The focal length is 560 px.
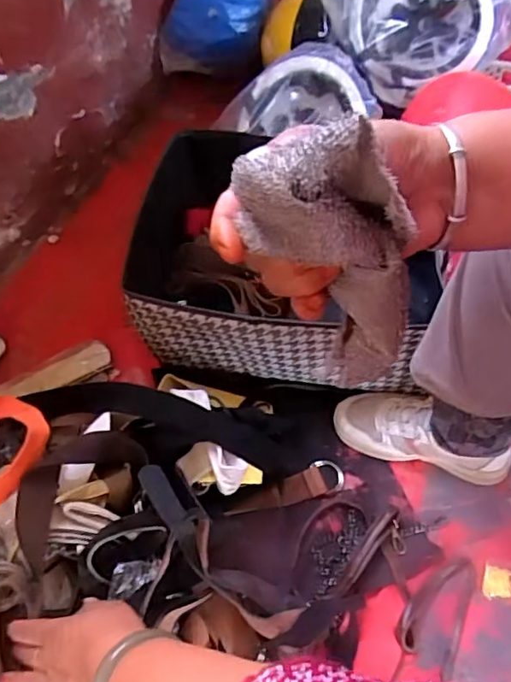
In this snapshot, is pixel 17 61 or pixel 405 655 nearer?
pixel 405 655

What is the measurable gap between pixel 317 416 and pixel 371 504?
5.93 inches

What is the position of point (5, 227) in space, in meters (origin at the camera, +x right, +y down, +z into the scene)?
(-0.384, -0.170, 0.924)

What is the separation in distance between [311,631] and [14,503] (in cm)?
35.3

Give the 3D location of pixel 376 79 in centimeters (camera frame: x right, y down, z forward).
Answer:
(21.2, -44.5, 100.1)

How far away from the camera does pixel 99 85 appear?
0.989m

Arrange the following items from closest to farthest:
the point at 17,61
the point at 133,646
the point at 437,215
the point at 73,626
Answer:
the point at 437,215, the point at 133,646, the point at 73,626, the point at 17,61

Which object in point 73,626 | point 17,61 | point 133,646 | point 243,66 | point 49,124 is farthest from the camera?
point 243,66

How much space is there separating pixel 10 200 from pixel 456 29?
786mm

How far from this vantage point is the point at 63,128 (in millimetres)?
967

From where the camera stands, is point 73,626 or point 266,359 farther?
point 266,359

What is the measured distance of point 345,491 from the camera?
0.738m

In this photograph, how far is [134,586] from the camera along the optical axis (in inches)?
22.58

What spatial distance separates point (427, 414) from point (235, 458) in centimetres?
26.1

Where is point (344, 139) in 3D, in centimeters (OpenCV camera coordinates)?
(3.3, -7.2, 20.9)

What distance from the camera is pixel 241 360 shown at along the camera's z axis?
0.770 metres

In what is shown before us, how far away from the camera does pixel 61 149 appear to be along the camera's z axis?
38.24 inches

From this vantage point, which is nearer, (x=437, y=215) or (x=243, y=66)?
(x=437, y=215)

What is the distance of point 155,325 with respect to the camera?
2.430 feet

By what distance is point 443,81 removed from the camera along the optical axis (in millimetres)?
923

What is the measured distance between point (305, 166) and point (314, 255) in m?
0.042

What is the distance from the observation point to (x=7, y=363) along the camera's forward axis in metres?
0.881

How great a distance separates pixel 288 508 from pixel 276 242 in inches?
20.82
